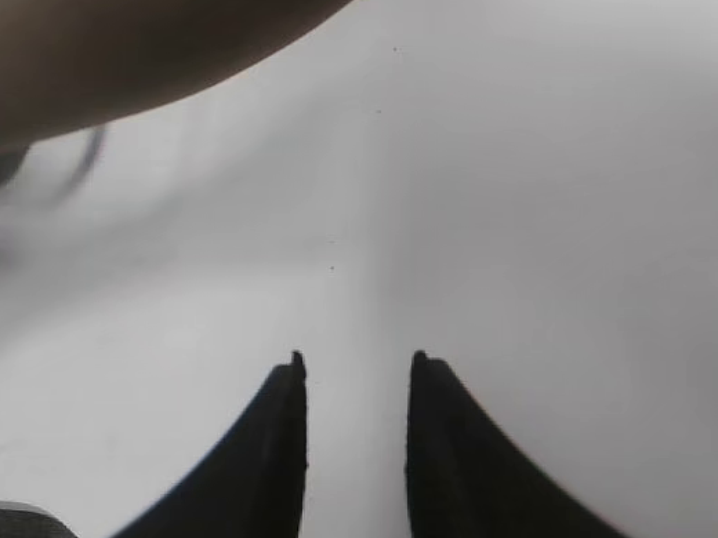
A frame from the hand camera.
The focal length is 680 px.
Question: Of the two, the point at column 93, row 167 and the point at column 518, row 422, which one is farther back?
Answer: The point at column 93, row 167.

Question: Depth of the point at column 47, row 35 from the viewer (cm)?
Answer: ~21.2 cm.

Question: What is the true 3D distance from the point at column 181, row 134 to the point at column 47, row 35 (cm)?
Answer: ~25.8 cm.

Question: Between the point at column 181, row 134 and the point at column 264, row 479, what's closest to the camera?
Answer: The point at column 264, row 479.

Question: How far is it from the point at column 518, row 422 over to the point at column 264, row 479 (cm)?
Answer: ~29.3 cm.

